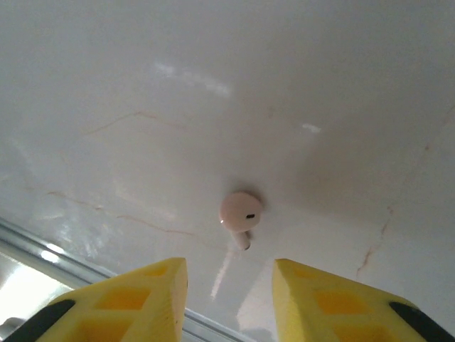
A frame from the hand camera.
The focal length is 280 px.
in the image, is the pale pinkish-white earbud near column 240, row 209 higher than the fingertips Yes.
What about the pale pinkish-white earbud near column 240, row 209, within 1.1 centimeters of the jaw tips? No.
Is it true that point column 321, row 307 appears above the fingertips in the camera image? No.
